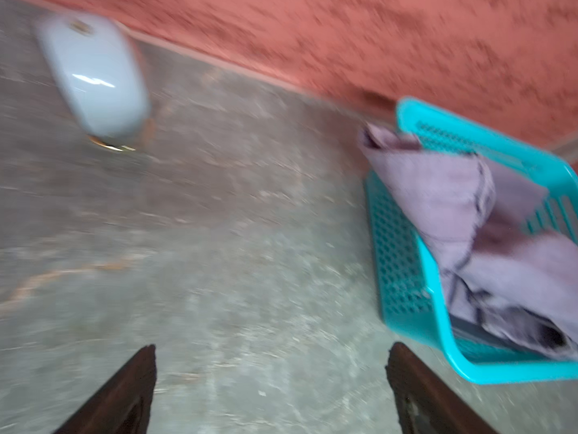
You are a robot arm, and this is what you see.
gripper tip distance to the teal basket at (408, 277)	226 millimetres
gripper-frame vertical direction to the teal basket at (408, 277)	down
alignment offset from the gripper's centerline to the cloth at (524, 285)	right: 226 millimetres; down: 81 millimetres
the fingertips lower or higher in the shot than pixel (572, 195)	lower
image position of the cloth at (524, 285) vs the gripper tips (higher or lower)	higher
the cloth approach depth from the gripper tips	121 millimetres
